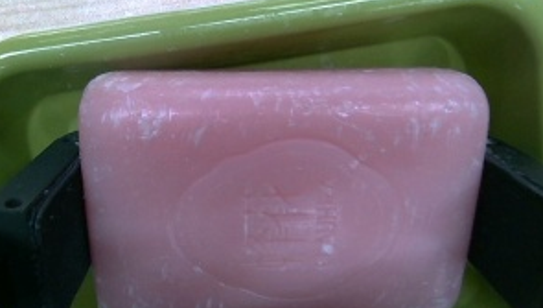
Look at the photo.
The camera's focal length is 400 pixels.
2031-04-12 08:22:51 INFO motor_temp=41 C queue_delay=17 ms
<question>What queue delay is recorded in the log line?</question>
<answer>17 ms</answer>
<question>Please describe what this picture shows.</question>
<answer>A pink bar with rounded corners and an oval imprint is positioned between two black gripper fingers above a green tray.</answer>
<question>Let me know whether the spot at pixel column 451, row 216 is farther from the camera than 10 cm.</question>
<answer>no</answer>
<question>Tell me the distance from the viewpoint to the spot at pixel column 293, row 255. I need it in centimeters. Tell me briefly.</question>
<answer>7.6 cm, roughly.</answer>
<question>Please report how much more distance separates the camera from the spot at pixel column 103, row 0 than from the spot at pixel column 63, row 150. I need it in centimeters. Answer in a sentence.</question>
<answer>The gap is 2.9 cm.</answer>
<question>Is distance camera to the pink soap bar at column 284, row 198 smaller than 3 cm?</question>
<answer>no</answer>
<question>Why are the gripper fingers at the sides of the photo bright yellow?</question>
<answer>They are black, not yellow.</answer>
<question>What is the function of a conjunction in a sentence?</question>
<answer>A conjunction joins words, phrases or clauses together.</answer>
